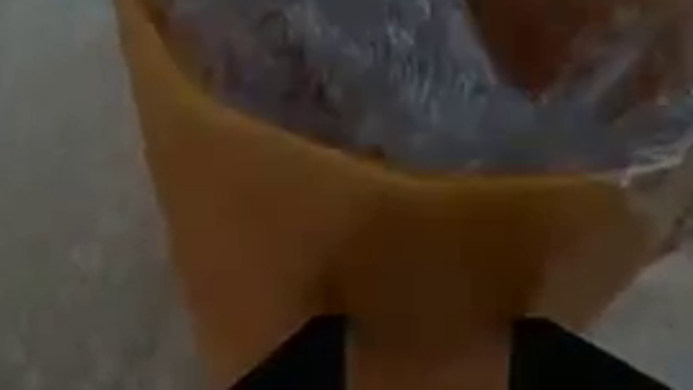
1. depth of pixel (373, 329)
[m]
Approximately 0.111 meters
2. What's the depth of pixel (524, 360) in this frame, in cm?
Approximately 9.7 centimeters
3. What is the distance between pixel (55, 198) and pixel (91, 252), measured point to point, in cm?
Approximately 2.1 centimeters
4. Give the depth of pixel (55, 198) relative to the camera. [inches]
Approximately 8.2 inches
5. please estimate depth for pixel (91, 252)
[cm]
Approximately 19.8 centimeters
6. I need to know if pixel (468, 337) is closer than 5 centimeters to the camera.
No
